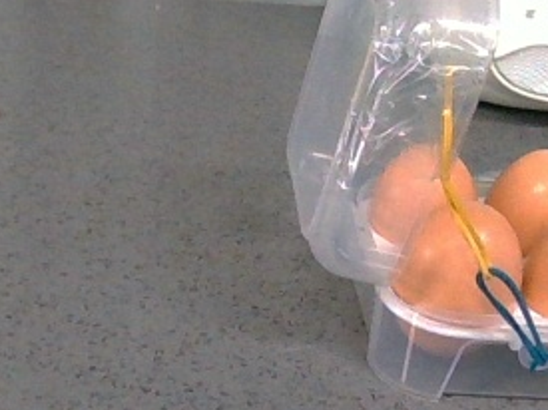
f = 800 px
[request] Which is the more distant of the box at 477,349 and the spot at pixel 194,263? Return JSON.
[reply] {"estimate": "spot at pixel 194,263"}
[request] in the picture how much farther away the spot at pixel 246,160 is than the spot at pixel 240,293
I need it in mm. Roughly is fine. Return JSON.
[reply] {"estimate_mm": 119}
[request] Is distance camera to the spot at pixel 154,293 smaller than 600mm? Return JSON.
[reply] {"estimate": true}
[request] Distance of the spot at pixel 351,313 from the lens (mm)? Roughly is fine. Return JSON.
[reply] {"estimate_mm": 318}
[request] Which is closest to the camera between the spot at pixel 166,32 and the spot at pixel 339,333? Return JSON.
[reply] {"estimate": "spot at pixel 339,333"}
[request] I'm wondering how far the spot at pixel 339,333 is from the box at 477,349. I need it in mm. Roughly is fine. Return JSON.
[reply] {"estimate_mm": 57}
